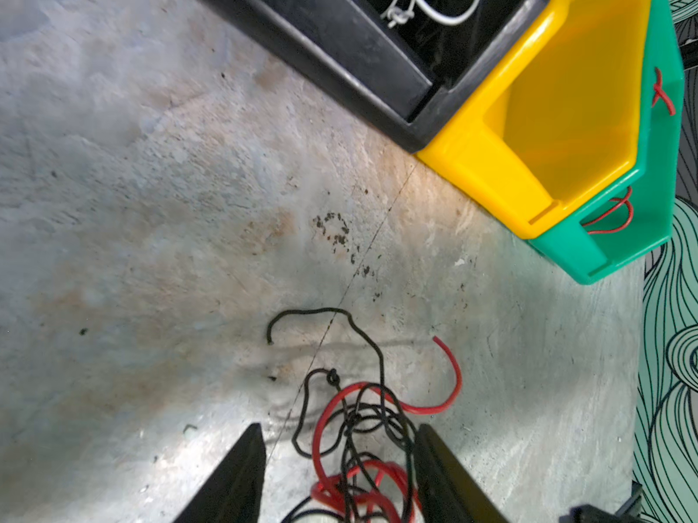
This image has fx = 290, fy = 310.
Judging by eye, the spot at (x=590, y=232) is 28 centimeters from the camera.
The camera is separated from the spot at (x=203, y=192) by 11 centimeters.
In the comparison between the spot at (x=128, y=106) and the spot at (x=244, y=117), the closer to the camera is the spot at (x=128, y=106).
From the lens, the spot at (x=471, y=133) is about 14 centimeters away.
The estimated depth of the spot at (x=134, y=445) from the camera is 10 centimeters.
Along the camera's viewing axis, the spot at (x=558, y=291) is 31 centimeters out.
